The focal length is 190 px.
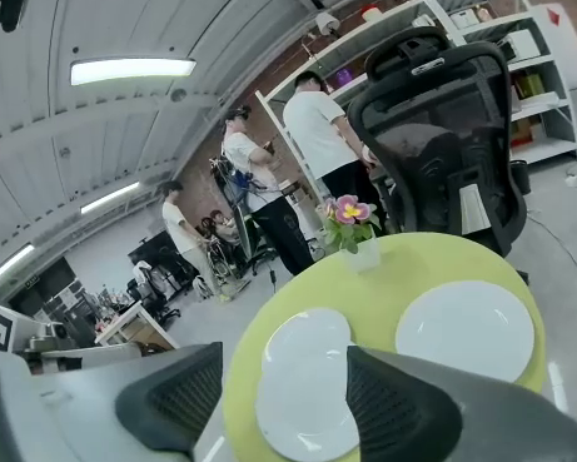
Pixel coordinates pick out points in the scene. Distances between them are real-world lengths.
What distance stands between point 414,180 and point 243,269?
112.48 inches

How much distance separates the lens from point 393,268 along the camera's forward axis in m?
0.317

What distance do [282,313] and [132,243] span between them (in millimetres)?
5369

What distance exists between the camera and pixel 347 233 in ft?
1.003

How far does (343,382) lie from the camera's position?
174 mm

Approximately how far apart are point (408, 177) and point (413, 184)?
0.110 feet

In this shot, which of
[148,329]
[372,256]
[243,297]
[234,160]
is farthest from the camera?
[243,297]

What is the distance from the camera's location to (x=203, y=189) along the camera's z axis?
3922 mm

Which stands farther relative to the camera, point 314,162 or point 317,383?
point 314,162

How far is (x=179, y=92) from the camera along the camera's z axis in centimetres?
176.7

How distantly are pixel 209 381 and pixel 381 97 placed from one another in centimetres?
65.3

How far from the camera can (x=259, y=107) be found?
8.519 feet

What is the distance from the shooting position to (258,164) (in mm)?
1344

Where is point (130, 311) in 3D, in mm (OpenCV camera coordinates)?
(-1528, 734, 1398)

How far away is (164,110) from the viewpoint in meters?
2.326

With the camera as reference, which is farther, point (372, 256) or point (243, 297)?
point (243, 297)

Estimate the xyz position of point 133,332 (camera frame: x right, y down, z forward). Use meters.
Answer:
(-1.674, 1.045, 1.499)

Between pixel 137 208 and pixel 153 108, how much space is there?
335.5 centimetres

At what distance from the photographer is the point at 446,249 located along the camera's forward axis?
27.5 cm

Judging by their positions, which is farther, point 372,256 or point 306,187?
point 306,187

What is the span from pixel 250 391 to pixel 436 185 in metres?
0.765

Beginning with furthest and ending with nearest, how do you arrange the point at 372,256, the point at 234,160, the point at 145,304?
the point at 145,304 → the point at 234,160 → the point at 372,256

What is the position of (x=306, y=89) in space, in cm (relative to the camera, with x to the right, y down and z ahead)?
(13.8, -108.8, 130.9)
